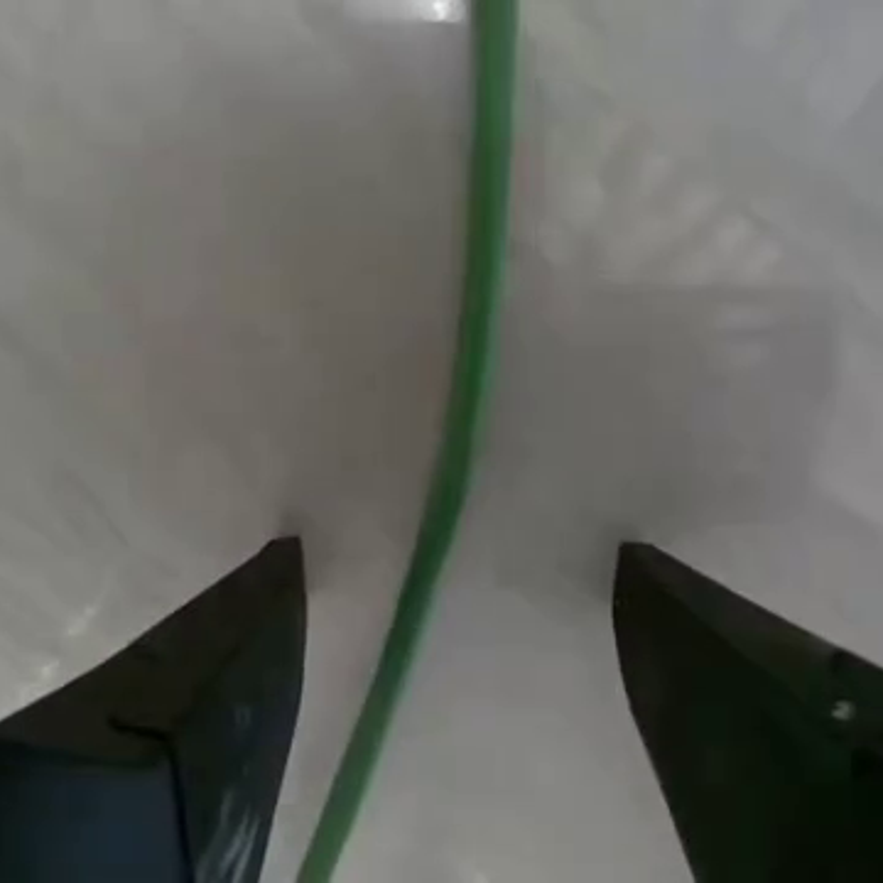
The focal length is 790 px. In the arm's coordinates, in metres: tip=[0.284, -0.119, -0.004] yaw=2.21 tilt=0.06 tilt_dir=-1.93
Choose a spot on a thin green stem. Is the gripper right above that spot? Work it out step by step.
Thin green stem: pixel (440, 494)
Going straight down, the gripper lands at: (463, 575)
Offset right in the picture ≈ -0.003 m
Offset up in the picture ≈ 0.012 m
Picture right, in the arm's axes = (cos(yaw), sin(yaw)) = (cos(2.21), sin(2.21)) = (-0.597, 0.803)
Picture up, in the arm's axes = (-sin(yaw), cos(yaw)) = (-0.803, -0.597)
Move = offset right × picture right + offset up × picture up = -0.003 × (-0.597, 0.803) + 0.012 × (-0.803, -0.597) = (-0.008, -0.010) m
New position = tip + move = (0.284, -0.119) + (-0.008, -0.010) = (0.276, -0.129) m
Distance to move = √((-0.008)² + (-0.010)²) = 0.013 m
Lined up (within 0.02 m)? 0.013 < 0.02, so yes
